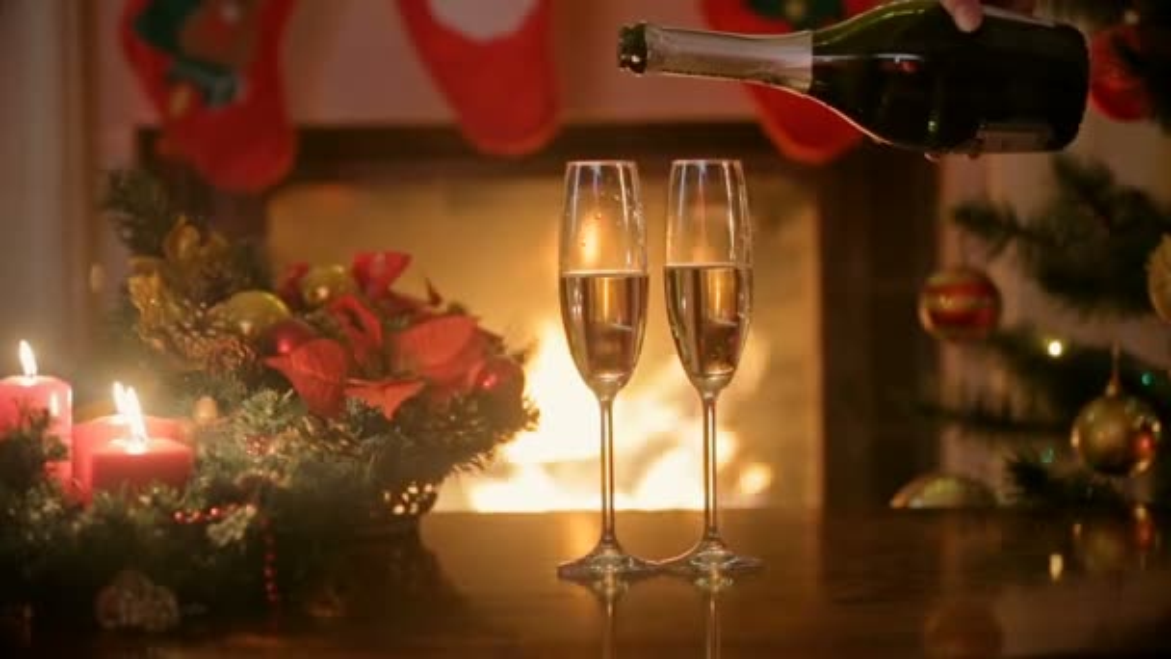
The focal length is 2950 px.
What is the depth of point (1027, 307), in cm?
301.5
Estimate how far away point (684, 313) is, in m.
1.528
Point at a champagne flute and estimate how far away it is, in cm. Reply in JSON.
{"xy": [709, 315], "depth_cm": 152.8}
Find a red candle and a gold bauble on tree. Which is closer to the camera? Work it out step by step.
Red candle: pixel (120, 448), depth ≈ 150.2 cm
Gold bauble on tree: pixel (1118, 432), depth ≈ 199.9 cm
Compare the depths: 150.2 < 199.9
Closer: red candle
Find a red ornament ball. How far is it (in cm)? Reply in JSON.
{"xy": [1118, 76], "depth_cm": 221.7}
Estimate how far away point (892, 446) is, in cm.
315.6
